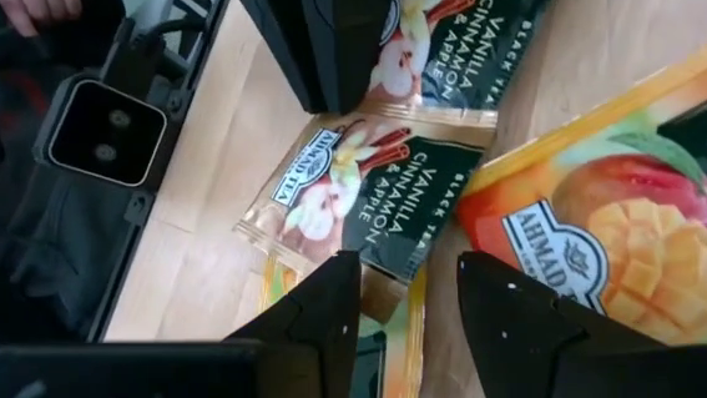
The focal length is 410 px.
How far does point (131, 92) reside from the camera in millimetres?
206

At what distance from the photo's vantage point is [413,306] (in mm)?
112

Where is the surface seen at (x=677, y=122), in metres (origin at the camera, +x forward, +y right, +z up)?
(0.089, 0.075, 0.018)

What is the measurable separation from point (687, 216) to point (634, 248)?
0.49 inches

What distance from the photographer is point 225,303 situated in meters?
0.166

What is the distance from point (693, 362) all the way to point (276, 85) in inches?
7.02

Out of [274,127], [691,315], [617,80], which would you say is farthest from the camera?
[274,127]

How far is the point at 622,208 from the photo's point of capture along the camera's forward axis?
9.0 cm

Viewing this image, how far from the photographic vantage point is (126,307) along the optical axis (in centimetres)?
20.8

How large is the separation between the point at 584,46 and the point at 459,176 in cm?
5.1

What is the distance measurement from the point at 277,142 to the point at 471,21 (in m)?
0.093

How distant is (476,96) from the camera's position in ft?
0.380

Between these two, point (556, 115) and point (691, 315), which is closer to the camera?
point (691, 315)

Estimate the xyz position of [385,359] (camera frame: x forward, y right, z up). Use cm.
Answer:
(11.0, 0.9, -4.4)

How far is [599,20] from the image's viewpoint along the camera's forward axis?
0.108 m

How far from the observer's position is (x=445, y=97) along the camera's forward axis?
120 mm

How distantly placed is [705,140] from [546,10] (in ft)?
0.189

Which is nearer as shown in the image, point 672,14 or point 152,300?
point 672,14

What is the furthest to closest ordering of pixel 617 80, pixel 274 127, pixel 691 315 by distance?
pixel 274 127 > pixel 617 80 > pixel 691 315

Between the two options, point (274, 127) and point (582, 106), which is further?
point (274, 127)

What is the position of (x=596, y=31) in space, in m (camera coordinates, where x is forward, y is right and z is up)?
(0.107, 0.067, 0.046)

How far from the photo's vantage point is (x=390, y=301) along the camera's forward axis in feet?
0.359

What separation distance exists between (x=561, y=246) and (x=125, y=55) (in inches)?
8.61
